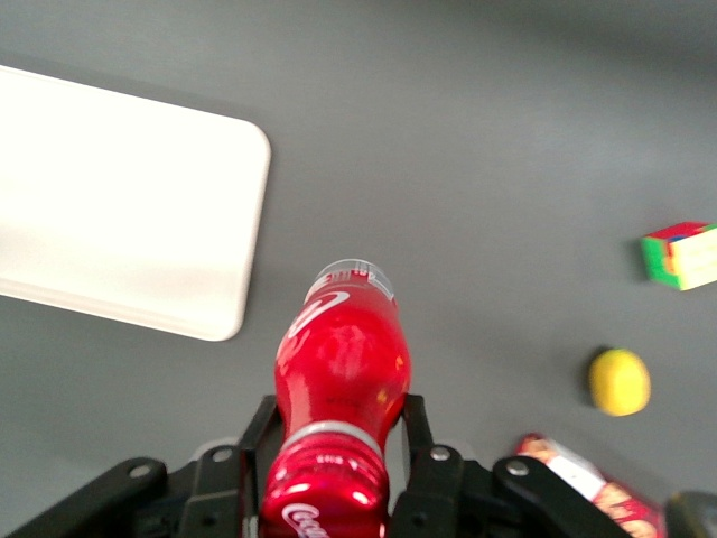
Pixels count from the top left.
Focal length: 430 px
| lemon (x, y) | (620,381) |
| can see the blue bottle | no |
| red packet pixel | (583,478) |
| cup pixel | not in view |
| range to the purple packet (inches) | not in frame |
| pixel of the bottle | (343,386) |
